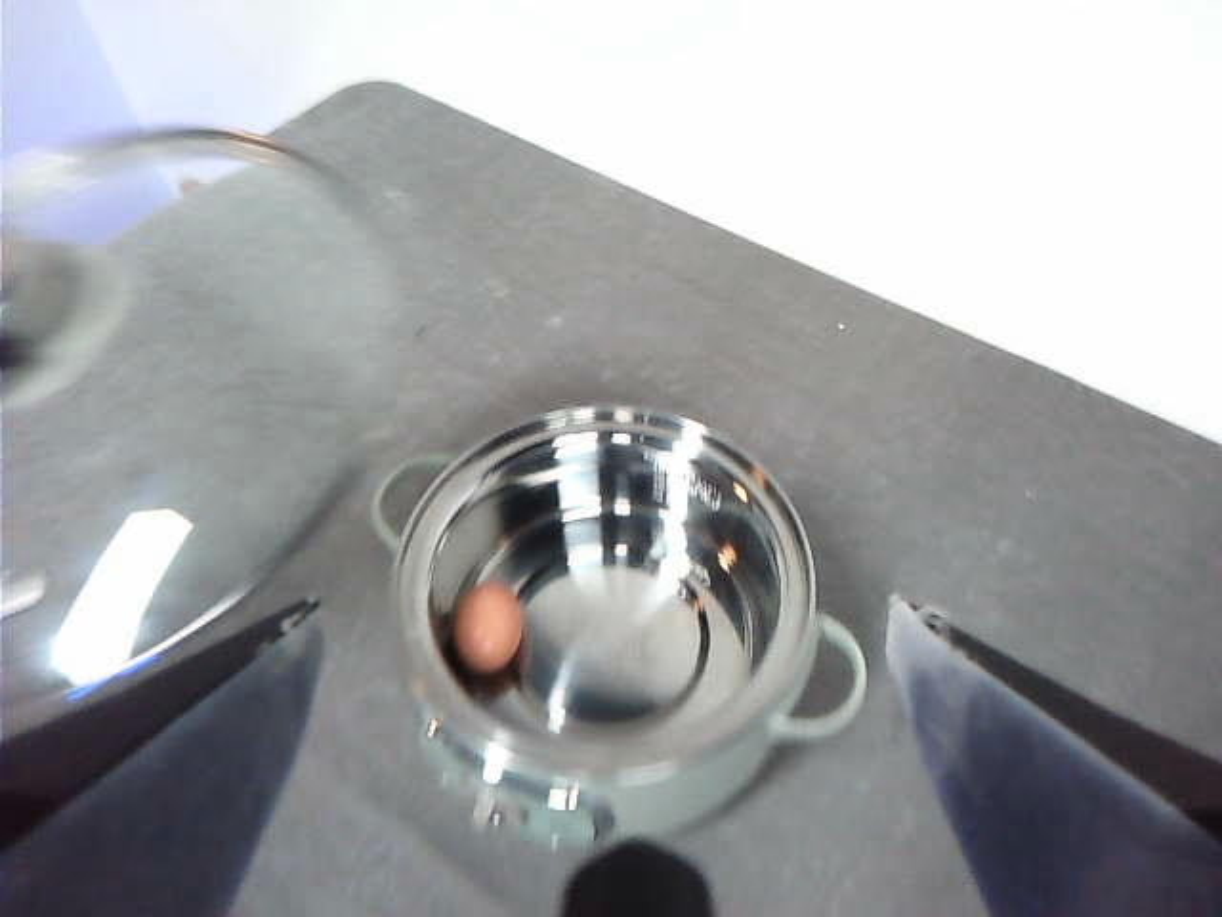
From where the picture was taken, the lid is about 73.3 cm away.
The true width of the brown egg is 4.1 cm.
